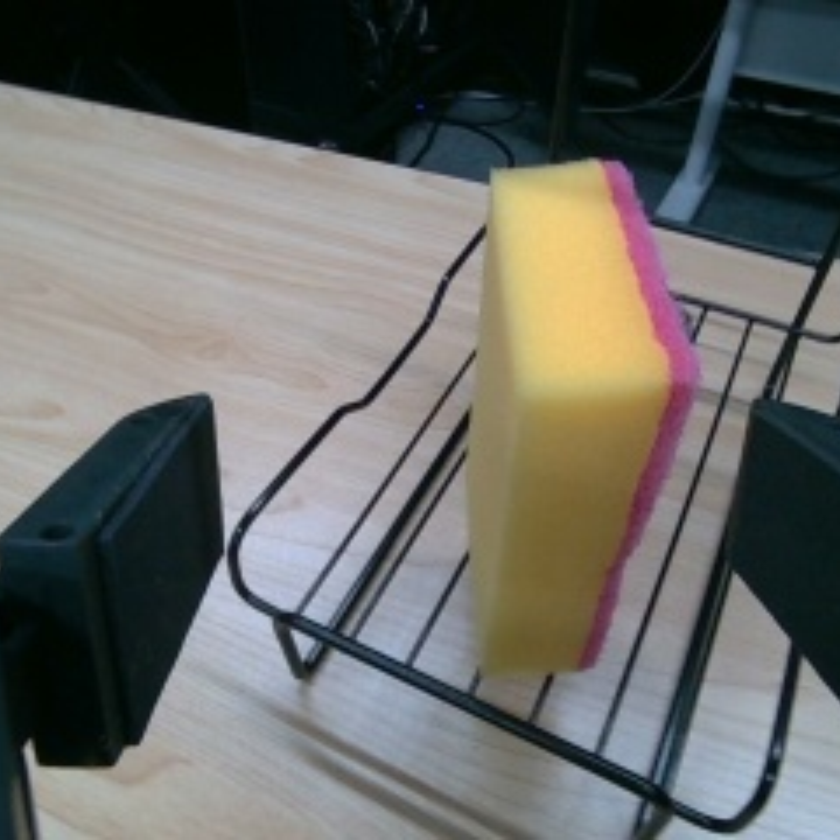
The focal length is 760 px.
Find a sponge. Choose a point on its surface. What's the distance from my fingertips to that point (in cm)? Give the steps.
Where the fingertips would meet: pixel (475, 464), depth ≈ 11.2 cm
Sponge: pixel (589, 362), depth ≈ 12.4 cm
Forward = object depth - fingertip depth = 12.4 - 11.2 = 1.2 cm
Right of the fingertips ≈ 2.0 cm
Down from the fingertips ≈ -1.6 cm
Distance = √(forward² + right² + down²) = √(1.2² + 2.0² + (-1.6)²) = 2.8 cm
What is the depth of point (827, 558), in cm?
8.3
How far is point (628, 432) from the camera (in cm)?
12.7
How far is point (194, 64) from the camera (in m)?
1.395
